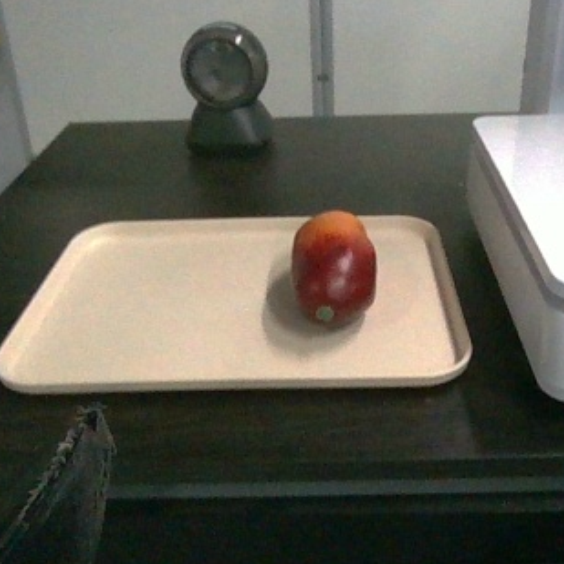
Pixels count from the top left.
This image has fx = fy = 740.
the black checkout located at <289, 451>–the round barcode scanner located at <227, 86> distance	49.0 cm
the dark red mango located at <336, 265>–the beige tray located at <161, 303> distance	14.3 cm
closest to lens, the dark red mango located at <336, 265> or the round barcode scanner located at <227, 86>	the dark red mango
